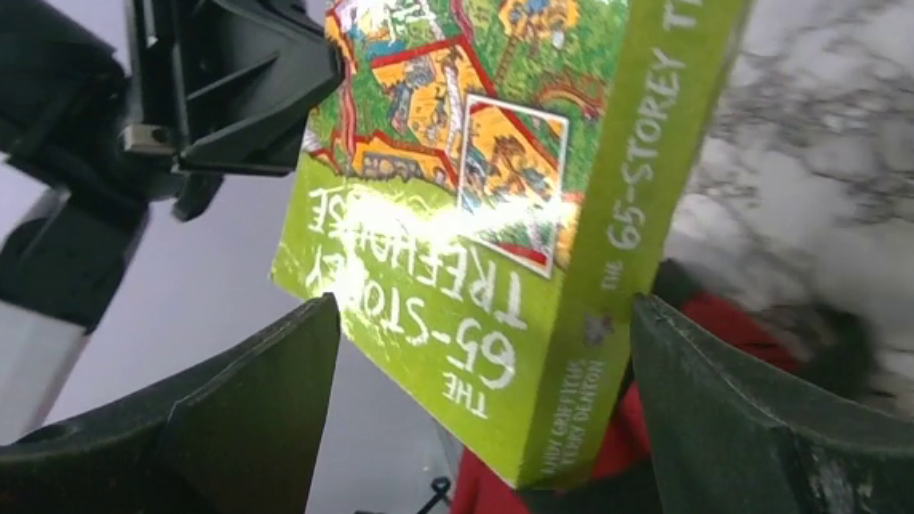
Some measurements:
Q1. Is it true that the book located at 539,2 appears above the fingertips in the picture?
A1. Yes

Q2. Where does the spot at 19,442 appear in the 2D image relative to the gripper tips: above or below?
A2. Below

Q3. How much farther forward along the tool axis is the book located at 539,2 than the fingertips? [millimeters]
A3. Approx. 47 mm

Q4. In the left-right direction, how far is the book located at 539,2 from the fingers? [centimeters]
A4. 1.3 cm right

